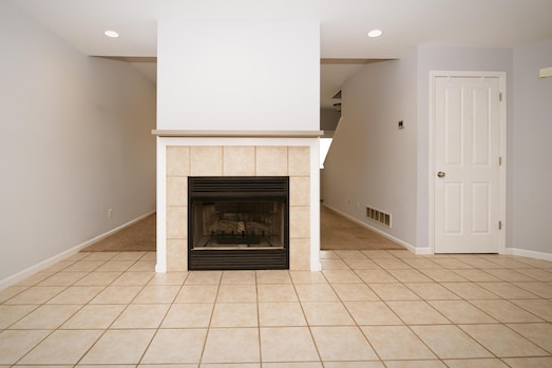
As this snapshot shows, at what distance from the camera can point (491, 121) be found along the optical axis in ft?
12.0

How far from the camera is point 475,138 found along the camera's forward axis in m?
3.66

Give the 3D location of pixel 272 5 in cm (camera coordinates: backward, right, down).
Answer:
(-249, -4, -166)

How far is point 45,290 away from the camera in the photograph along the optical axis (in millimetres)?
2330

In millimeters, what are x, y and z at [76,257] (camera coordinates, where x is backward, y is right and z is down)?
(-3153, -2356, 863)

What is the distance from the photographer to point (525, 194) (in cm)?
367

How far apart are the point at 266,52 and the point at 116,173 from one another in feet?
10.4

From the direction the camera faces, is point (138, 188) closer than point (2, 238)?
No

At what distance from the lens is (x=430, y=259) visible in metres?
3.45

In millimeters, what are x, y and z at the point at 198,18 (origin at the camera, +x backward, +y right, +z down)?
(-2660, -785, -1675)

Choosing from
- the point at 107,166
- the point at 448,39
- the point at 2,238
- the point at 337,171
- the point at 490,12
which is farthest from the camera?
the point at 337,171

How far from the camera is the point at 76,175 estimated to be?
3.30 meters

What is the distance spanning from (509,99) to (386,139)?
145 cm

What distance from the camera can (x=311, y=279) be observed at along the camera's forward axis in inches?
108

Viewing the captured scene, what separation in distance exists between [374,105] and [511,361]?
12.3 feet

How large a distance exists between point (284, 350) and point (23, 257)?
2616mm

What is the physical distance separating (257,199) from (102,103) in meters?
2.89

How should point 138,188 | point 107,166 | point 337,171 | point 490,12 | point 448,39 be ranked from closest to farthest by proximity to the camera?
point 490,12, point 448,39, point 107,166, point 138,188, point 337,171

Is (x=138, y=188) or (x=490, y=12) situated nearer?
(x=490, y=12)

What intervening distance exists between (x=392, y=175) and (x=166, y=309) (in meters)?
3.41

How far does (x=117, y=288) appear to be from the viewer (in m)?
2.42

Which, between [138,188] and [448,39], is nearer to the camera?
[448,39]

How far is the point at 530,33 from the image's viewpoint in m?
3.22
